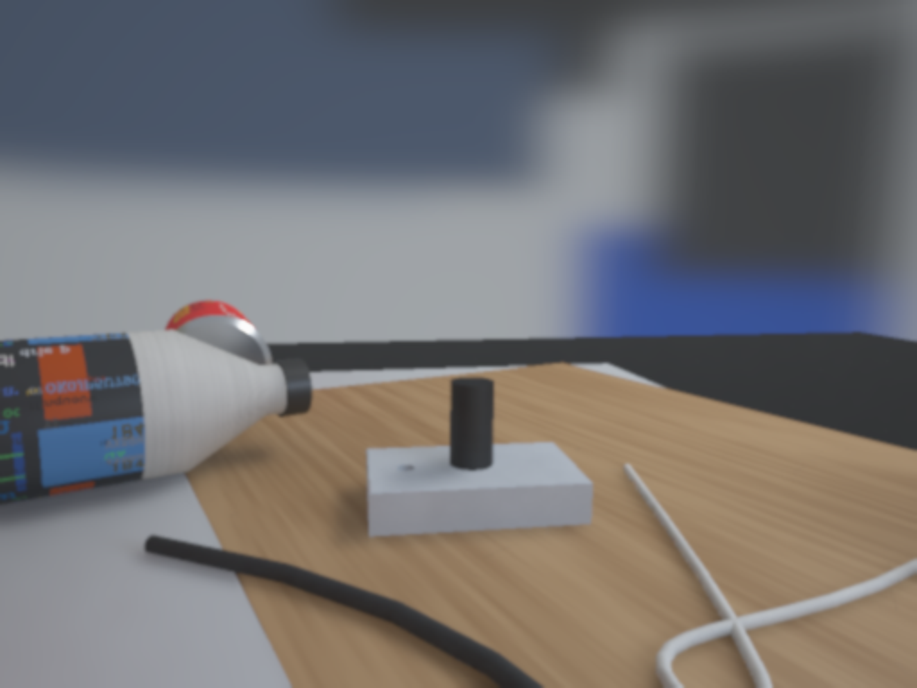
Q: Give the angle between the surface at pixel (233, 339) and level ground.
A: Approx. 90 degrees
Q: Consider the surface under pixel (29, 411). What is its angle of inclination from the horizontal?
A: Approx. 72 degrees
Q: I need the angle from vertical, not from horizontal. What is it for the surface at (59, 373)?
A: Approx. 42 degrees
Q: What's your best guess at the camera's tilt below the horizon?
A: Approx. 9 degrees
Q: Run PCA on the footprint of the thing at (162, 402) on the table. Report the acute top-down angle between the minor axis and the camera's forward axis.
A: Approx. 35 degrees
